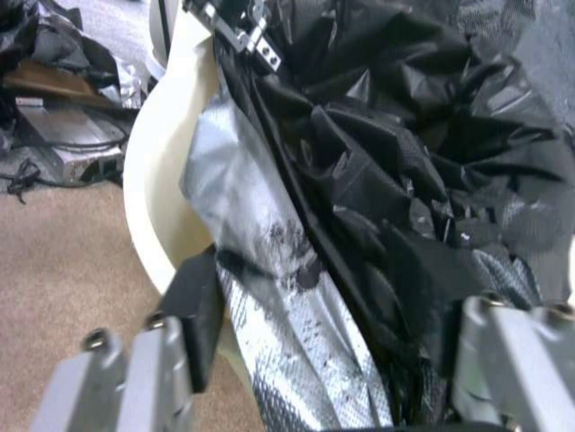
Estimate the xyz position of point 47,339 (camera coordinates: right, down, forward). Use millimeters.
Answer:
(-345, 131, 412)

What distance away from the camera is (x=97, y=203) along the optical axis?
0.617 m

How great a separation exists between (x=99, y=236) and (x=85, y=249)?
0.036 metres

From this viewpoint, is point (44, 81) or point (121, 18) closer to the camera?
point (44, 81)

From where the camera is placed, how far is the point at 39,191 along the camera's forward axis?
56.4 cm

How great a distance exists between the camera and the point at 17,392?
1.179 ft

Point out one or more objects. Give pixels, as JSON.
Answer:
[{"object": "trash bin", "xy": [150, 179]}, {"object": "trash bag", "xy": [389, 149]}]

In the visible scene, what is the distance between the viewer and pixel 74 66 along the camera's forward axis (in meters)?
0.661

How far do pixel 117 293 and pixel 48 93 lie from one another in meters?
0.415

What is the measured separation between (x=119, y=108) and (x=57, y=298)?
491 mm

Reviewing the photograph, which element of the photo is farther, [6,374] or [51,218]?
[51,218]

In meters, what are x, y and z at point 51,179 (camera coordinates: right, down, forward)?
(-0.481, -0.060, 0.582)

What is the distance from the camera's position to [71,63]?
2.143 feet

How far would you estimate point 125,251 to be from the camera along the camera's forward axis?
0.569 meters

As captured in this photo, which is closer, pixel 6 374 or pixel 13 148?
pixel 6 374

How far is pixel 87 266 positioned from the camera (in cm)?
51.1

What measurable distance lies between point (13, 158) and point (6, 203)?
84 millimetres

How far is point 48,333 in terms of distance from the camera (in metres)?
0.416
